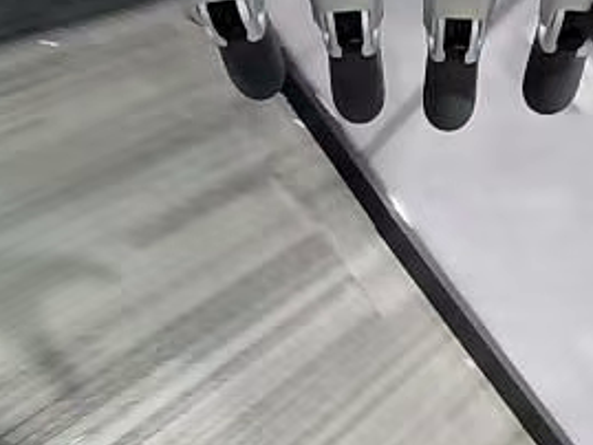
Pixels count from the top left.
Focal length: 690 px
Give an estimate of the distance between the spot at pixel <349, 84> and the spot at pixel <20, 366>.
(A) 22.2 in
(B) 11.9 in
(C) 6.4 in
(A) 22.2 in
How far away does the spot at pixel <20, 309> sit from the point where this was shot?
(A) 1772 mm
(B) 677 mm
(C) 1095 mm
(B) 677 mm
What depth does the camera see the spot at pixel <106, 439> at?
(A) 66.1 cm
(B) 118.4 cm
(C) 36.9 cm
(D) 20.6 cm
(A) 66.1 cm
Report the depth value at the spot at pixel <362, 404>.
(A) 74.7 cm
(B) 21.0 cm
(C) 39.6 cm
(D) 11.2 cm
(A) 74.7 cm
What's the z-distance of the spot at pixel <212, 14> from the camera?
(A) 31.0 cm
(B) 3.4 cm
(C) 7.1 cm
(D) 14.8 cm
(D) 14.8 cm
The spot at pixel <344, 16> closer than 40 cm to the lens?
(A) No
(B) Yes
(B) Yes
